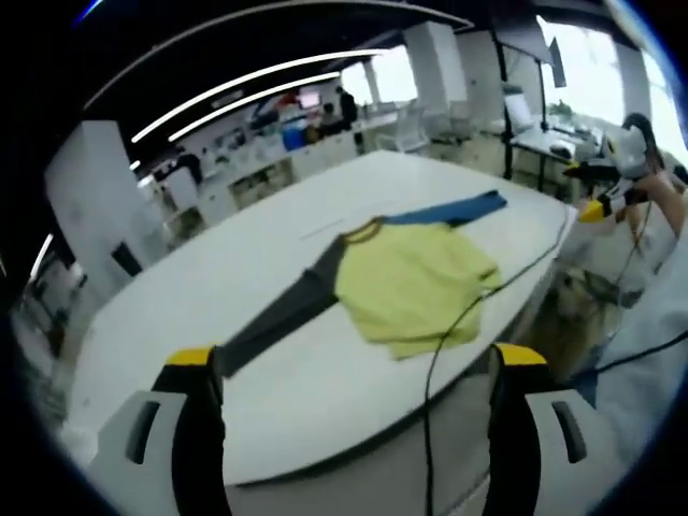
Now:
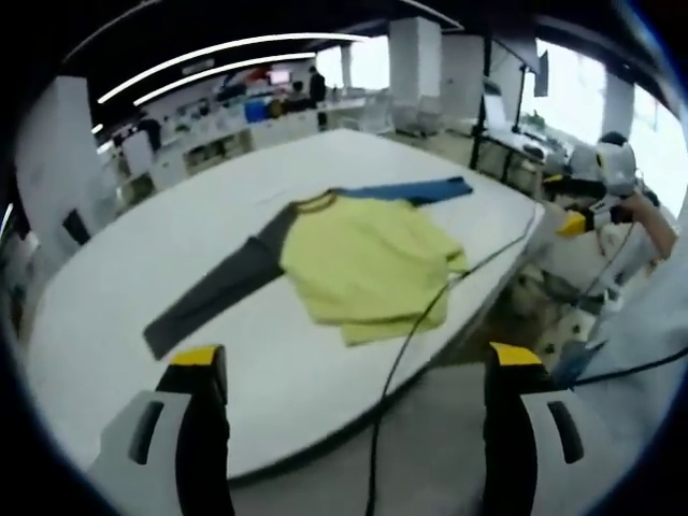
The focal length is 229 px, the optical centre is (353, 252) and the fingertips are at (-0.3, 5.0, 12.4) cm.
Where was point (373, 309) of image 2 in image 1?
[416, 327]
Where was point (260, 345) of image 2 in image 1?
[318, 364]
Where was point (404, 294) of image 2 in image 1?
[442, 312]
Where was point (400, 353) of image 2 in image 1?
[432, 365]
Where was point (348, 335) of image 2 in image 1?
[395, 352]
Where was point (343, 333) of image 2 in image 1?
[391, 351]
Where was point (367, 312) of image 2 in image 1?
[411, 330]
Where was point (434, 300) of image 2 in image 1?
[462, 316]
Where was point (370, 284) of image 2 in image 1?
[413, 306]
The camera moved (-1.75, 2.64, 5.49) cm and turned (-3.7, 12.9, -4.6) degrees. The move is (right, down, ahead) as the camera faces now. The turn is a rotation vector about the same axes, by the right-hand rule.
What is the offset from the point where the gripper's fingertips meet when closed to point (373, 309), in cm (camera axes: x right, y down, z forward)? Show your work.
In image 1: (416, 327)
Lens distortion: too large to triangulate
Estimated depth ≈ 32.8 cm
Right of the camera ≈ 3.0 cm
Down from the camera ≈ 8.3 cm
From the fingertips = (right, down, depth) - fingertips = (3.0, 8.3, 32.8) - (-0.3, 5.0, 12.4) = (3.3, 3.3, 20.4) cm
If I closed now, would that point be between the fingertips? no
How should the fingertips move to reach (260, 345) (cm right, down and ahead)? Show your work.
In image 1: (318, 364)
Lens distortion: too large to triangulate
Estimated depth ≈ 29.2 cm
Right of the camera ≈ -13.4 cm
Down from the camera ≈ 13.5 cm
From the fingertips = (right, down, depth) - fingertips = (-13.4, 13.5, 29.2) - (-0.3, 5.0, 12.4) = (-13.1, 8.5, 16.8) cm
If I closed now, would that point be between the fingertips? no
